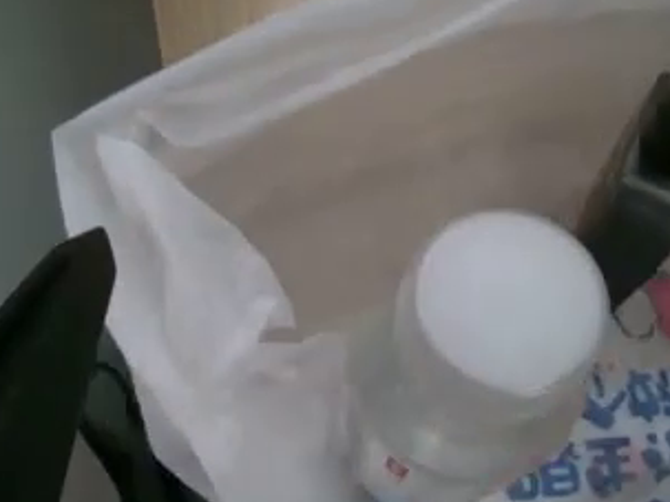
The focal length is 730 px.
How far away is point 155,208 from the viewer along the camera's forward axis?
261 millimetres

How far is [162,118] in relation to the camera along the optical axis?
0.909 feet

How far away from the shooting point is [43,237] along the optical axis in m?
1.03

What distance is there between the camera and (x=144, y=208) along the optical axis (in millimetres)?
259

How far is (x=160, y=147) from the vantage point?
0.925 feet

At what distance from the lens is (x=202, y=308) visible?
0.26 metres

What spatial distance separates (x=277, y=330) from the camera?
0.28m

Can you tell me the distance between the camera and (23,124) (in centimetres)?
110.7
